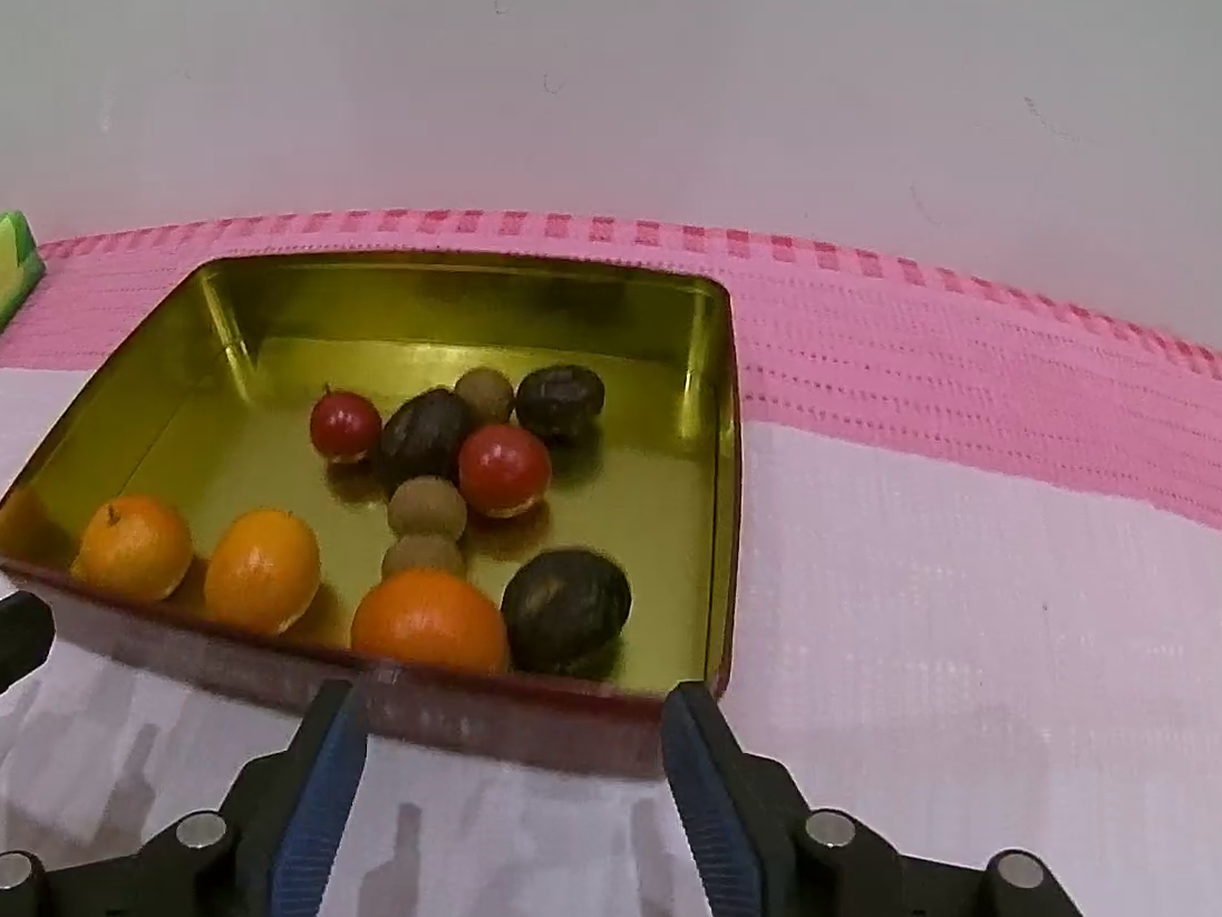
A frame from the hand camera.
After flipping this image so left swaps with right, is the golden tin tray near (203, 399) on the left or right?
A. left
B. right
B. right

Would panning the wrist camera slightly left bring the golden tin tray near (203, 399) nearer the image centre?
A. yes
B. no
A. yes

